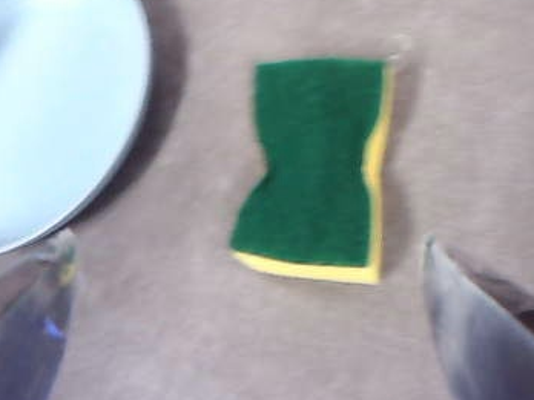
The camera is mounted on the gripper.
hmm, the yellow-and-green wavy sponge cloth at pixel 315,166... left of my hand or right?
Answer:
Right
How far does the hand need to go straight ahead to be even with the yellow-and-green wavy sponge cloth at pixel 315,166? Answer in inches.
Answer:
Approximately 6.7 in
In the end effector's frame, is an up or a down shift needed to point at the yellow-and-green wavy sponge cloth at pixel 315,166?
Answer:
Down
